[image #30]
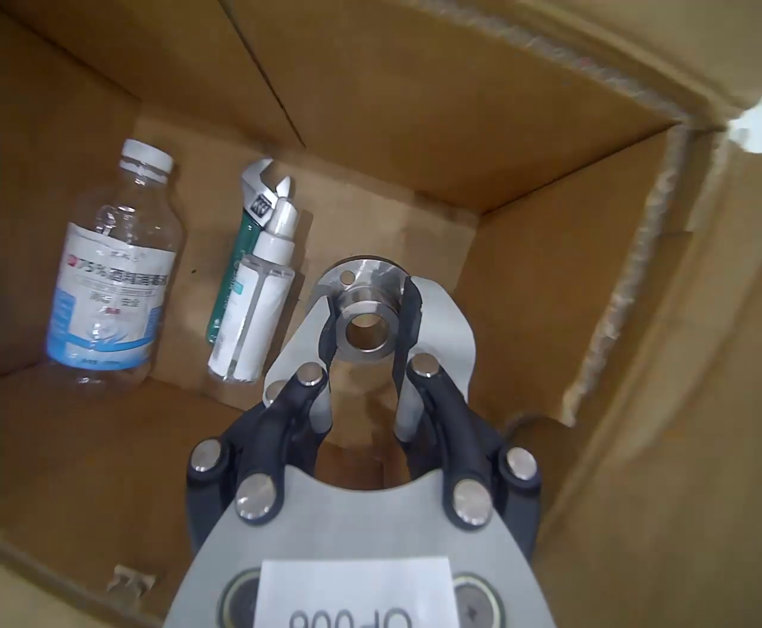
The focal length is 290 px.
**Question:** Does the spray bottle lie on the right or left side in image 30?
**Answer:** left

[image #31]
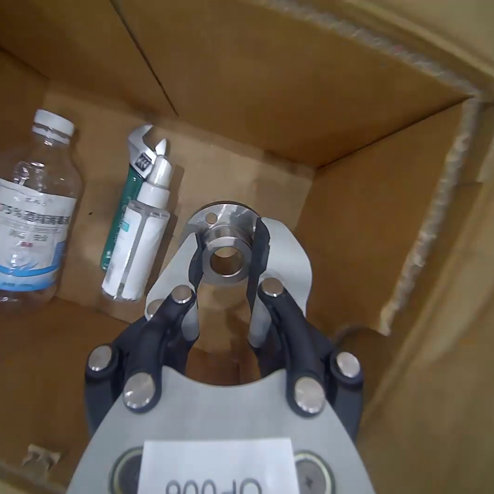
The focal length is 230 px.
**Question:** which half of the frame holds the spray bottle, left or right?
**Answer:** left

